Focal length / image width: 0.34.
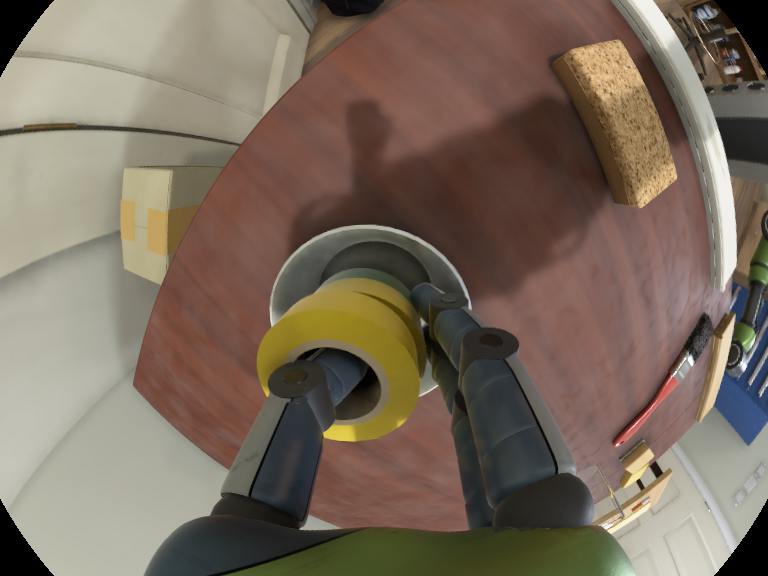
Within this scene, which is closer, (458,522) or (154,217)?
(154,217)

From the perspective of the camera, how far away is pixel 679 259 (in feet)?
0.460

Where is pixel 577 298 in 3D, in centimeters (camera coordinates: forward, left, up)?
(16.3, -14.6, -0.8)

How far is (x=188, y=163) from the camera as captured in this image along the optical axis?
0.338 meters

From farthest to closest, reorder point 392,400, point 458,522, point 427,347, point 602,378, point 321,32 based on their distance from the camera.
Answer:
point 321,32 > point 458,522 > point 602,378 > point 427,347 > point 392,400

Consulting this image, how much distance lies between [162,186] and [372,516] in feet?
1.704

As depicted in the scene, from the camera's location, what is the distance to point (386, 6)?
569 millimetres

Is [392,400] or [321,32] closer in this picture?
[392,400]

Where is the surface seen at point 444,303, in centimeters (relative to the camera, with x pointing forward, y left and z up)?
(10.1, -2.4, -0.6)

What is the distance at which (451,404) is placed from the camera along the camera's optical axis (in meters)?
0.087

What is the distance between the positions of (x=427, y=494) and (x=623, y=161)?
396 millimetres

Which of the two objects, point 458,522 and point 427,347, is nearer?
point 427,347

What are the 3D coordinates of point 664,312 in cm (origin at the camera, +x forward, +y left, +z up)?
(16.1, -29.0, -2.5)

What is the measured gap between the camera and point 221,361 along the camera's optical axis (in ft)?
0.665

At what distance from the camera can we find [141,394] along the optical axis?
249 mm

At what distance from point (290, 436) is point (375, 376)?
0.067 m

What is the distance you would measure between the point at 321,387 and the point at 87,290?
1.337 ft

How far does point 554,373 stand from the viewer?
18.8 centimetres

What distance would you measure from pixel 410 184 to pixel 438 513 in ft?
1.438

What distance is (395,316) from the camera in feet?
0.321

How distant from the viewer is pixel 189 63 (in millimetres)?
260

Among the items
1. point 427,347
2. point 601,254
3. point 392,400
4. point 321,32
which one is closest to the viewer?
point 392,400

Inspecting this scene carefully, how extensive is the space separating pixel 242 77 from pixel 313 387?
72.0 cm
